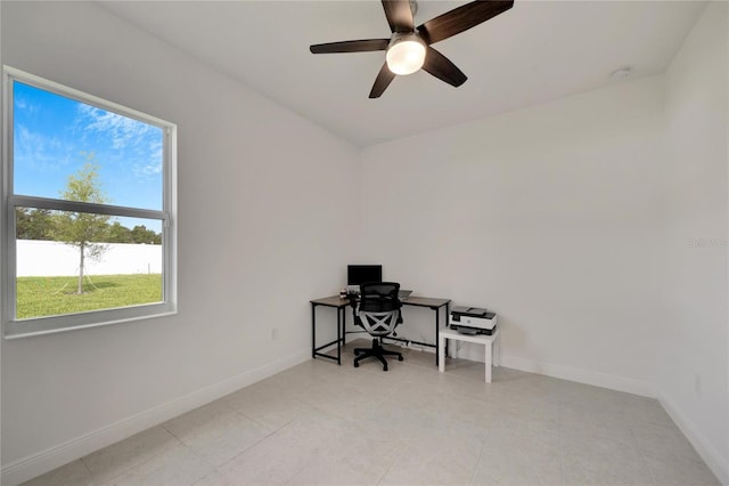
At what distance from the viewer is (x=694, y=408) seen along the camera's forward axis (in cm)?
212

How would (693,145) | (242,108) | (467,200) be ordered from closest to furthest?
(693,145) → (242,108) → (467,200)

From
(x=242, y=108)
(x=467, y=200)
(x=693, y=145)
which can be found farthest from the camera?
(x=467, y=200)

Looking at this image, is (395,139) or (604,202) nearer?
(604,202)

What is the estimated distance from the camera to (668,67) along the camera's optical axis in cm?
265

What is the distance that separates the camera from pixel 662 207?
9.07ft

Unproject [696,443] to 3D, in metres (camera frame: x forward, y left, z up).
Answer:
(2.04, -2.30, -1.39)

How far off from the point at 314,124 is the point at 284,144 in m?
0.64

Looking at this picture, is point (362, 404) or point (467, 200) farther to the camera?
point (467, 200)

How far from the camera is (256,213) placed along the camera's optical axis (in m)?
3.17

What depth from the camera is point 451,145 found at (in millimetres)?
3900

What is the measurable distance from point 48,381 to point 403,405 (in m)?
2.53

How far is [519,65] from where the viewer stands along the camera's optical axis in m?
2.63

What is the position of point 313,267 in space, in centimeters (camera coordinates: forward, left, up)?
(389, 67, -32)

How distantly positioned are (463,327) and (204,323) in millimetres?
2679

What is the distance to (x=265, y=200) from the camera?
3262 millimetres

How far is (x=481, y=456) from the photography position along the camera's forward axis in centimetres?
198

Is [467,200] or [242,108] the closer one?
[242,108]

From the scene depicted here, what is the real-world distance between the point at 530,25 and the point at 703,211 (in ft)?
5.89

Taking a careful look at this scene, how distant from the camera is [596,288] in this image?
304cm

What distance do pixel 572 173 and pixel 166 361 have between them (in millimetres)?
4282

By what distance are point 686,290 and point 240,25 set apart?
13.3 ft

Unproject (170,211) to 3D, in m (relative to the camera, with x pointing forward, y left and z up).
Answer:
(2.51, 1.65, 0.27)
